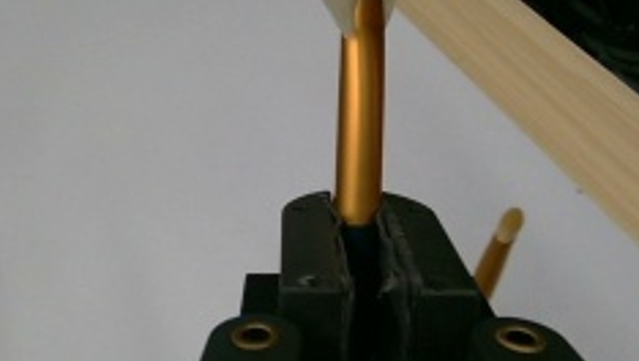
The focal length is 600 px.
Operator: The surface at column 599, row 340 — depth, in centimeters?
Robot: That's 27.1 cm.
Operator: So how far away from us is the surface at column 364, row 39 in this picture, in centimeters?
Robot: Looks like 9.6 cm.
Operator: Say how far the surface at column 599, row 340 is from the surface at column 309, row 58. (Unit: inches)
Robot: roughly 9.3 in
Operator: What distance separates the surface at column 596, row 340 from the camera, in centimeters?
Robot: Somewhere near 27.1 cm.
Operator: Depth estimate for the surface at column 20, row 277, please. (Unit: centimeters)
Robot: Maybe 30.3 cm.
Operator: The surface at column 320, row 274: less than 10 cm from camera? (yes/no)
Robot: Yes.
